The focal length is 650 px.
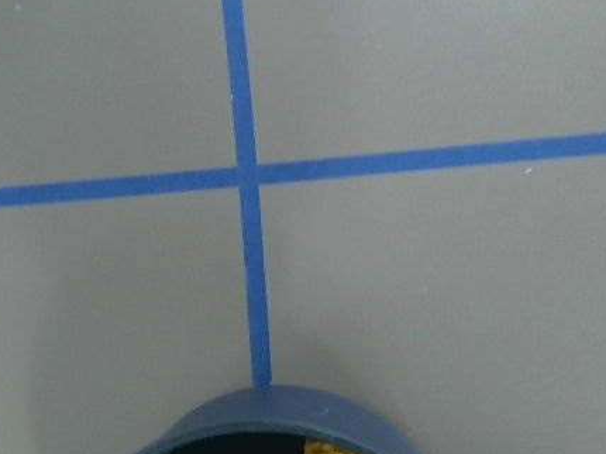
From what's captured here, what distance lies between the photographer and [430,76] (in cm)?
32.3

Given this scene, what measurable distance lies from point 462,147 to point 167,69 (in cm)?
15.4

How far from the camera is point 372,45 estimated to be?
1.067 feet

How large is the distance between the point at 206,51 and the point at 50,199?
11.2cm

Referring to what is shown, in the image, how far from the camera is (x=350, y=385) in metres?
0.325

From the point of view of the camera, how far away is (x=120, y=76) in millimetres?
333

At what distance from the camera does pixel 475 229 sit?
1.056ft

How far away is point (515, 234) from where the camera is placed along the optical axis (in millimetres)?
321

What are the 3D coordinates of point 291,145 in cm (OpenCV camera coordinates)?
(-0.6, -4.1, 32.8)

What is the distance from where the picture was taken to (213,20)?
330 mm

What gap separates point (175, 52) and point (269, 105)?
0.056 metres

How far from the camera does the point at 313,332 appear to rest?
0.326 metres

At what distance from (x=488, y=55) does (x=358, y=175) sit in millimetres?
85

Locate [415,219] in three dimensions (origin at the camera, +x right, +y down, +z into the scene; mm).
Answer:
(55, -4, 324)

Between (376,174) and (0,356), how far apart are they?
0.717ft

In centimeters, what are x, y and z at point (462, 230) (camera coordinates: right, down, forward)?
(7.8, 0.2, 32.2)

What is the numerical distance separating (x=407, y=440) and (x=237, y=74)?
20.2 cm

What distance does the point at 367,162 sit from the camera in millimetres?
325
